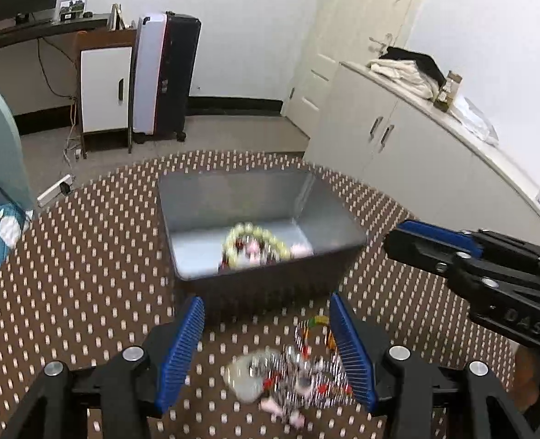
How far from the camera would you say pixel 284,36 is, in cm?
about 193.7 cm
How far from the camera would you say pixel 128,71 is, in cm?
about 112.9 cm
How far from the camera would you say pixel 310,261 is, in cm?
about 18.0 cm
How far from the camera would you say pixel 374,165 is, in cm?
about 111.8 cm
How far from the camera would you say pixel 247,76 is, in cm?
about 208.6 cm
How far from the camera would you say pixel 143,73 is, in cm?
about 124.8 cm
